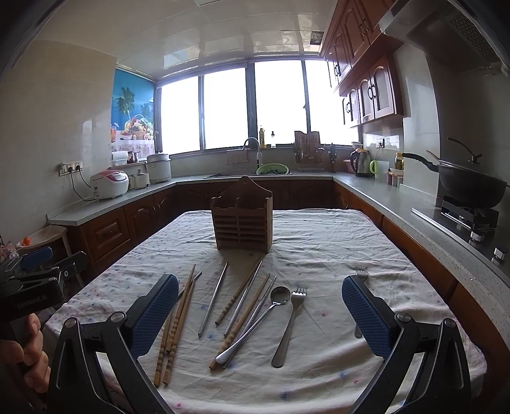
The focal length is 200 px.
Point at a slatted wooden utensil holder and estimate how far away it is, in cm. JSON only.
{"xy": [244, 220], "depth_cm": 48.3}
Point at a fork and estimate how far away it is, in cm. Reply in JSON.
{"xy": [288, 328], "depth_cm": 25.9}
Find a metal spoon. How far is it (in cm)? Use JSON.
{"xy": [255, 322], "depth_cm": 27.8}
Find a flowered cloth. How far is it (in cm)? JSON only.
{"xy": [334, 255], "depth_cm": 45.7}
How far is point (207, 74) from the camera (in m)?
2.046
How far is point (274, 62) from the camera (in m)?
1.896
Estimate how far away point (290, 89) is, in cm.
200.5
